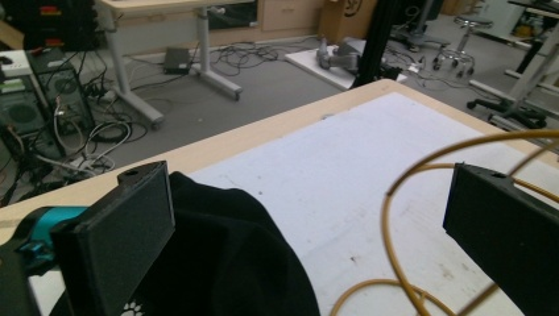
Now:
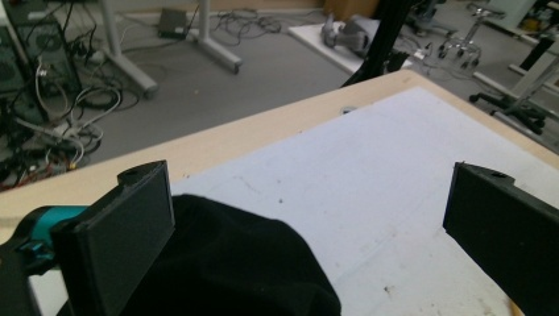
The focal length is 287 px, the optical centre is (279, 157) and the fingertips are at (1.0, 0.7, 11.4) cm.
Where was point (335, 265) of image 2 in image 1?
[307, 241]
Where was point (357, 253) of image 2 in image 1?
[328, 231]
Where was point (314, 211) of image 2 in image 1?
[290, 199]
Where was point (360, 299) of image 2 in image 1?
[328, 267]
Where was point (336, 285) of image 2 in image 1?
[307, 257]
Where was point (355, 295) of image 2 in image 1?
[324, 264]
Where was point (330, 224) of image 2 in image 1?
[303, 209]
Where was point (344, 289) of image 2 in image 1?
[314, 259]
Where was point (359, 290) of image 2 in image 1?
[327, 260]
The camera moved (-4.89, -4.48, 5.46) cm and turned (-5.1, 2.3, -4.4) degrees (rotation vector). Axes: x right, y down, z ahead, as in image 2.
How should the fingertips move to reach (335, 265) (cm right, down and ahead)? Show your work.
Same point in image 1: (307, 241)
Lens distortion: small
Without the rotation = (307, 241) rotated by (5.1, -2.3, 4.4) degrees = (290, 215)
Parallax in y = 215 - 265 = -50 px
Pixels from centre = 215 - 157 = 58 px
Depth = (focal length × move down - pixels from centre × move ahead) / parallax = (287 × (-4.48) - 58 × 5.46) / (-50) = (-1285.76 - 316.68) / (-50) = -1602.44 / (-50) = 32.0 cm
Right of the camera = (x - centre x) × depth / focal length = (335 - 279) × 32.0 / 287 = 6.2 cm
Down from the camera = (y - centre y) × depth / focal length = (265 - 157) × 32.0 / 287 = 12.0 cm
From the fingertips = (right, down, depth) - fingertips = (6.2, 12.0, 32.0) - (1.0, 0.7, 11.4) = (5.2, 11.3, 20.6) cm
If I closed now, would that point be between the fingertips? no
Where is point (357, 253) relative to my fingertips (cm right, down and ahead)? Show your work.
Same point in image 1: (328, 231)
Lens distortion: small
Without the rotation = (328, 231) rotated by (5.1, -2.3, 4.4) degrees = (311, 207)
Parallax in x = 311 - 357 = -46 px
Pixels from centre = 311 - 279 = 32 px
Depth = (focal length × move right - pixels from centre × move ahead) / parallax = (287 × (-4.89) - 32 × 5.46) / (-46) = (-1403.43 - 174.72) / (-46) = -1578.15 / (-46) = 34.3 cm
Right of the camera = (x - centre x) × depth / focal length = (357 - 279) × 34.3 / 287 = 9.3 cm
Down from the camera = (y - centre y) × depth / focal length = (253 - 157) × 34.3 / 287 = 11.5 cm
From the fingertips = (right, down, depth) - fingertips = (9.3, 11.5, 34.3) - (1.0, 0.7, 11.4) = (8.3, 10.8, 22.9) cm
If I closed now, would that point be between the fingertips? no
